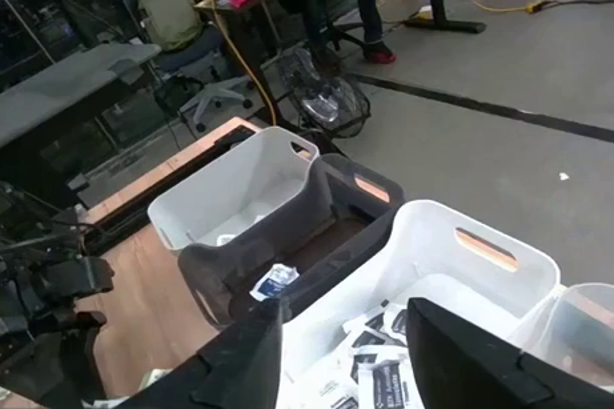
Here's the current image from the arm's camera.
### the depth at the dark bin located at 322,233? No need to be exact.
Roughly 49cm

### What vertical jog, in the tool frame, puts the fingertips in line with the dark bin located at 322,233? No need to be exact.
Down by 11cm

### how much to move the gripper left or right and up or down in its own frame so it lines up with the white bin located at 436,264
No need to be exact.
Right by 10cm, down by 10cm

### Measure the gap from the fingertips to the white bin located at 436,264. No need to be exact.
Roughly 28cm

